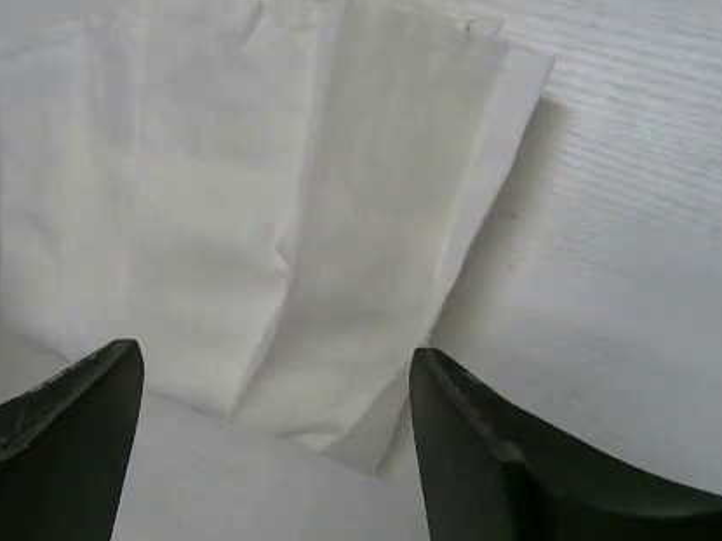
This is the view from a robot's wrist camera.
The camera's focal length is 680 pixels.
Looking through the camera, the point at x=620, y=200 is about 28.5 cm away.
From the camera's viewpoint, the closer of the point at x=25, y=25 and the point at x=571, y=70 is the point at x=571, y=70.
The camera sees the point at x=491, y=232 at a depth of 30.4 cm.
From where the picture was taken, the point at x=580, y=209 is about 29.1 cm away.
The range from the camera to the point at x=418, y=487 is 31.1 cm.
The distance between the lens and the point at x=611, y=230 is 28.6 cm.
